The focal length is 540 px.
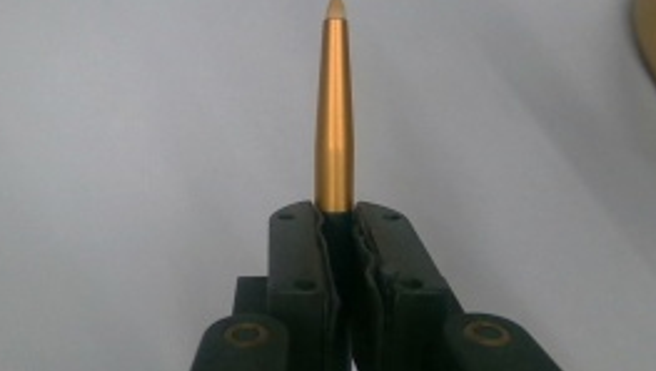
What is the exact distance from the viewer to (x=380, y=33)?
0.556ft

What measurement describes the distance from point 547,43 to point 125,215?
0.138 m

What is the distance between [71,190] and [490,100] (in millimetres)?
129

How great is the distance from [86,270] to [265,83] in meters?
0.078

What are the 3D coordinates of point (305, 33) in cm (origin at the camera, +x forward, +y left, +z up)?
(16.8, 0.7, 4.6)

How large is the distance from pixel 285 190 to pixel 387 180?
0.031 metres

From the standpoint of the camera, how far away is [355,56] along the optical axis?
16.8cm

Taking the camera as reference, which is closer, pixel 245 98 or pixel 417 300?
pixel 417 300

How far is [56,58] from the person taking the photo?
164 mm

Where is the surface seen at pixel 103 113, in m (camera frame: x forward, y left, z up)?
(0.162, 0.069, 0.022)

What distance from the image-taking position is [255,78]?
0.545ft

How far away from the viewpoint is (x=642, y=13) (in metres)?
0.165

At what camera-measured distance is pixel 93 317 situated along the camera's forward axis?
0.154 m

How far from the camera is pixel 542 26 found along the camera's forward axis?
0.172 metres

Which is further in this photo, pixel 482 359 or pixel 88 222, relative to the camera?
pixel 88 222

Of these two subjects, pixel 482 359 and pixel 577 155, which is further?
pixel 577 155

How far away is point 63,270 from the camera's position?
155mm
